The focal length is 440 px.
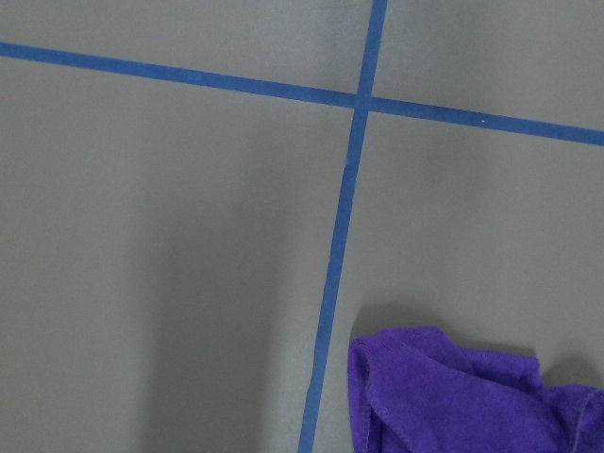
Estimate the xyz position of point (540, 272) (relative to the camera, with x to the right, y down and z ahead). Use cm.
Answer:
(16.4, 3.3, 30.1)

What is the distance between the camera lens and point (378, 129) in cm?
30.4

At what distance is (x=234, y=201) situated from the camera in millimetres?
309

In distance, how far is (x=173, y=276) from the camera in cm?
31.1

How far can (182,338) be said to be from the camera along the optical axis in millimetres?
311

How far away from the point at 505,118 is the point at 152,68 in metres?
0.25

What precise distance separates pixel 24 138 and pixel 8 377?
17.5 centimetres

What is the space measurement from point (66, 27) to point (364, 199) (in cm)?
24.7

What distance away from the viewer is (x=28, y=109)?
1.034 feet

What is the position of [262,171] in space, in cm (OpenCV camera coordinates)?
(-2.8, -3.8, 30.8)

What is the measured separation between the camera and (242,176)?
0.31 metres

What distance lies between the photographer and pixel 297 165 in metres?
0.31

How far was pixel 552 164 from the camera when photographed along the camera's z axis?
0.30 metres

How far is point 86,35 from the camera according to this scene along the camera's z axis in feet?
1.03

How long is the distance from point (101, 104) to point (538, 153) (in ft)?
1.01

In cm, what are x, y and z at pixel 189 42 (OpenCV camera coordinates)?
(-8.1, -12.9, 30.9)

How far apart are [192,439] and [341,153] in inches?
9.04

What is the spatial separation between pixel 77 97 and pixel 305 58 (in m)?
0.17
